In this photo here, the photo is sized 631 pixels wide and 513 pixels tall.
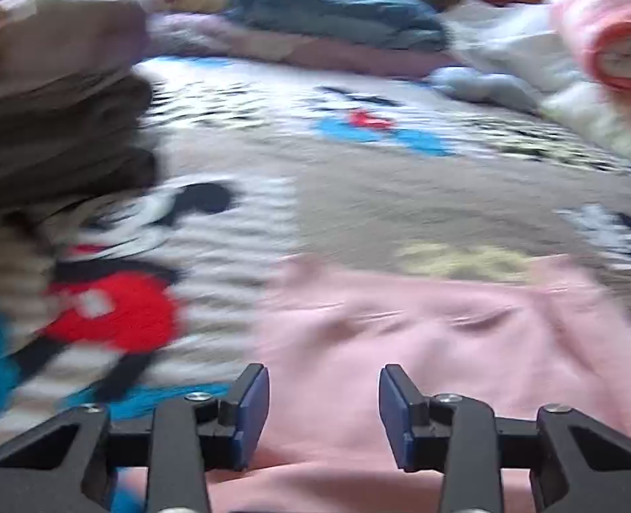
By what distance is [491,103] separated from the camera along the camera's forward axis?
1.053m

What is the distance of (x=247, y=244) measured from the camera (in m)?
0.356

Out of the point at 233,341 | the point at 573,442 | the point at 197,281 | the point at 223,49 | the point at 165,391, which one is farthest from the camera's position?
the point at 223,49

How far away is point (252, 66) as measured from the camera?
1.025 meters

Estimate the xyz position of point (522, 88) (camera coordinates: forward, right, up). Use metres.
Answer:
(1.038, 0.481, 0.392)

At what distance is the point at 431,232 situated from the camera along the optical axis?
0.419 m

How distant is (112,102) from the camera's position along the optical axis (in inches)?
15.46

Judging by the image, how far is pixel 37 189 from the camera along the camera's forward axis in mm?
379

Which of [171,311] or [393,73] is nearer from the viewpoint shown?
[171,311]

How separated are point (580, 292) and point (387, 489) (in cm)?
24.1

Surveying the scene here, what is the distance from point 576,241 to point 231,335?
0.364 m

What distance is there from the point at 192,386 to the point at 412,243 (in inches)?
9.04

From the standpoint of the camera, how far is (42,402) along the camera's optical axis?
0.669 feet

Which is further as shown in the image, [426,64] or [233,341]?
[426,64]

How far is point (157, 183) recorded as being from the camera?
1.428 ft

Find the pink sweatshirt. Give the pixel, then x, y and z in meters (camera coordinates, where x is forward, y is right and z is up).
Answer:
[455,359], at (0.267, 0.079, -0.058)

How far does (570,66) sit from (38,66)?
1.203 meters

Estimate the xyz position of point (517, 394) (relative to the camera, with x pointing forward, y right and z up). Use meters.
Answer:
(0.245, 0.109, -0.074)
